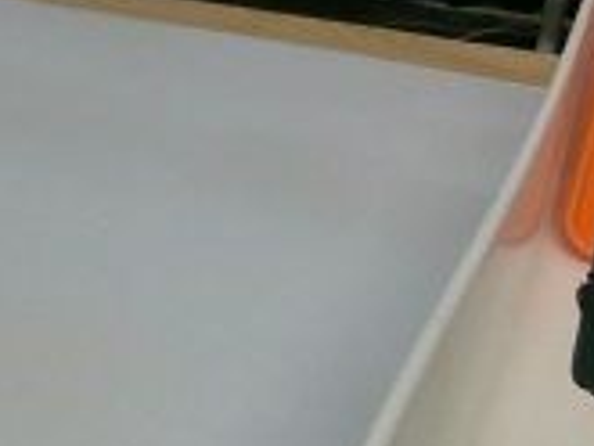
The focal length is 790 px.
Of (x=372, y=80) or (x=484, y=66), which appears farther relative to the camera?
(x=484, y=66)

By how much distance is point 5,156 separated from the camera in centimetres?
36.5

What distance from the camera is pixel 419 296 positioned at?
0.946 feet

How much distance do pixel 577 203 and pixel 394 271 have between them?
0.071 m

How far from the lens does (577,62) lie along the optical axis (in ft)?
0.829

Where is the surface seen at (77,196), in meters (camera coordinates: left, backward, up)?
(0.097, -0.337, 0.012)

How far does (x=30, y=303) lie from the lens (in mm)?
277

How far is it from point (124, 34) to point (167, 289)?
0.265m

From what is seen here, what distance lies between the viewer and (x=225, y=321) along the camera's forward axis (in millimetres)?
273

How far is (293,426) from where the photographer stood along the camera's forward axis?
237mm

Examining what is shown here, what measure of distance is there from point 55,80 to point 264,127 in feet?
0.442

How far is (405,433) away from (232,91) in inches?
12.75

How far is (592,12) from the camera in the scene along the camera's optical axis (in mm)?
274

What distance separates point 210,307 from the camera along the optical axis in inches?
11.03

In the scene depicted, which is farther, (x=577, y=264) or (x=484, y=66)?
(x=484, y=66)

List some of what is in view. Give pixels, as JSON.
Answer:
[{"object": "long white tray", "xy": [451, 401]}]

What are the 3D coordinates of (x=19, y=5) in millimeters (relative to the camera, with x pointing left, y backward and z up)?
(203, -548, 160)

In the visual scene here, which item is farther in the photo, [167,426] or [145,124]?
[145,124]
